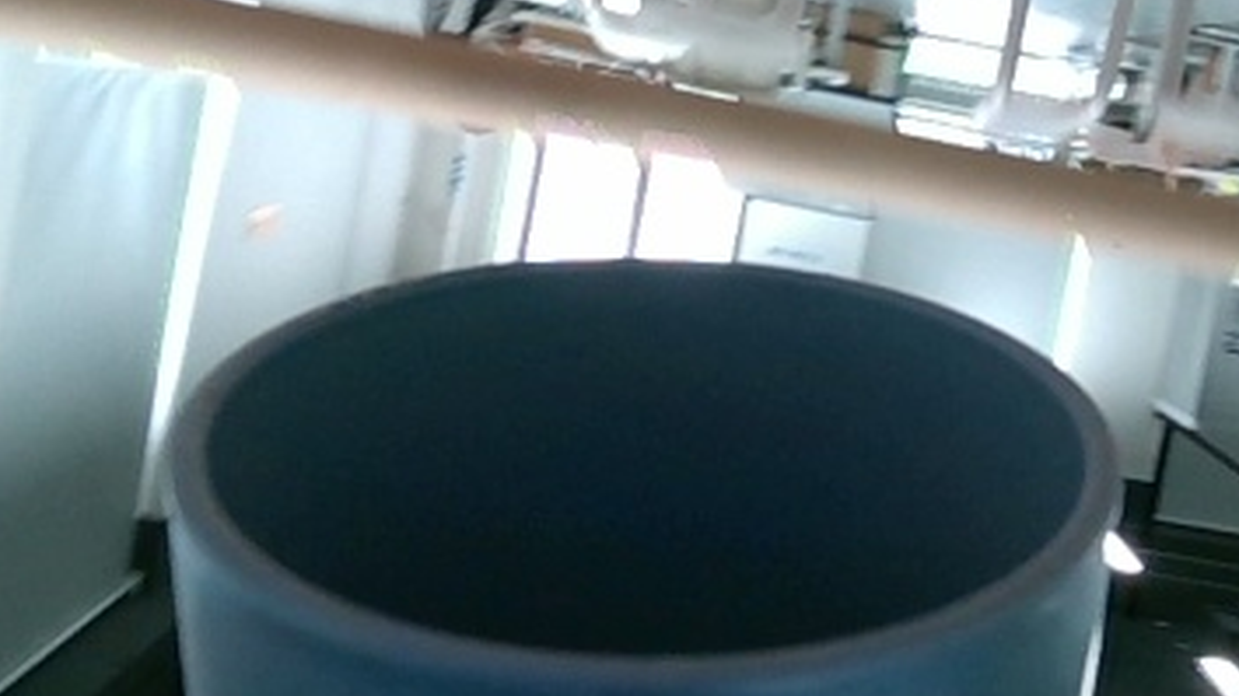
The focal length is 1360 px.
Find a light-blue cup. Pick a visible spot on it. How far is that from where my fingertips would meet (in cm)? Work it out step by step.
Where the fingertips would meet: pixel (671, 674), depth ≈ 16.4 cm
Light-blue cup: pixel (642, 610), depth ≈ 14.2 cm
Ahead = object depth - fingertip depth = 14.2 - 16.4 = -2.2 cm
Right of the fingertips ≈ -0.2 cm
Down from the fingertips ≈ -1.5 cm
Total distance = √(ahead² + right² + down²) = √((-2.2)² + (-0.2)² + (-1.5)²) = 2.7 cm
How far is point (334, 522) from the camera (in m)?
0.12
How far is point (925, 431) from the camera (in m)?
0.13
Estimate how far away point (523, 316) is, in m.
0.13
